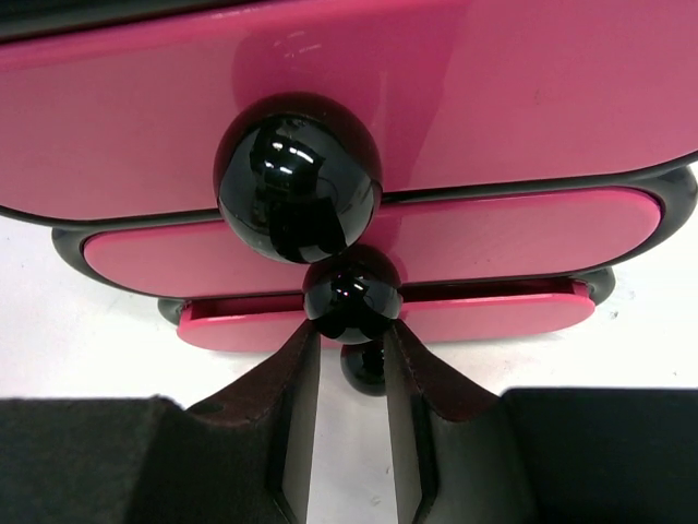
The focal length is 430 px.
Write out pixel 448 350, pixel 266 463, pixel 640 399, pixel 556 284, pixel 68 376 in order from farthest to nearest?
pixel 68 376 → pixel 448 350 → pixel 556 284 → pixel 266 463 → pixel 640 399

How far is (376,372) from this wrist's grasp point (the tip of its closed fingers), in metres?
0.030

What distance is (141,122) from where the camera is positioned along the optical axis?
8.2 centimetres

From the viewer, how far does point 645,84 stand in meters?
0.075

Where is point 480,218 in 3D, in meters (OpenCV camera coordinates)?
(0.034, -0.012, 0.114)

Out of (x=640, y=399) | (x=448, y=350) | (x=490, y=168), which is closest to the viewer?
(x=640, y=399)

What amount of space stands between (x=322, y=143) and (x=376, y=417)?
162mm

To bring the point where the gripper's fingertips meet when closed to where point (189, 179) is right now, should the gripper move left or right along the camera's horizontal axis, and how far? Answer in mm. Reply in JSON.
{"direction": "left", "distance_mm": 36}

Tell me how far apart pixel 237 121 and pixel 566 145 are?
0.066 meters

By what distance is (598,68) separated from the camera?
7.2cm

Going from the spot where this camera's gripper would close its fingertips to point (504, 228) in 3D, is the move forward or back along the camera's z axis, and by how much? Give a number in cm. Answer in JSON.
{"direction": "back", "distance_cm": 3.0}

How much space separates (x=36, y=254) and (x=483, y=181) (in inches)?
11.75

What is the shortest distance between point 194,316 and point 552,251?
0.457 feet

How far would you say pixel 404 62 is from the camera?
7.0 cm

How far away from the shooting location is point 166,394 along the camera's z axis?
22.3 cm

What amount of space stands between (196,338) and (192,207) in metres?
0.103

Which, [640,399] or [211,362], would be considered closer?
[640,399]

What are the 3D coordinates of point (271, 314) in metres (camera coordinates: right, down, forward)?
(-0.034, 0.020, 0.174)

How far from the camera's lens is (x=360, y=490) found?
0.190 meters

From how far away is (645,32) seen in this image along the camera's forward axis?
2.65 inches

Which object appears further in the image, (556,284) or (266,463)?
(556,284)

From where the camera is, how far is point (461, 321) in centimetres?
17.3

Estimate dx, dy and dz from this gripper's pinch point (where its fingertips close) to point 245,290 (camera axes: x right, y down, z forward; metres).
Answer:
(-0.039, -0.013, 0.013)

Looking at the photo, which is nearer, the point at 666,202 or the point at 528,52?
the point at 528,52

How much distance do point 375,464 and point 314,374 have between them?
9.3 centimetres

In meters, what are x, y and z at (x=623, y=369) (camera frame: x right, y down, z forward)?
(0.123, 0.048, 0.195)

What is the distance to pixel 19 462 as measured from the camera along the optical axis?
0.031 m
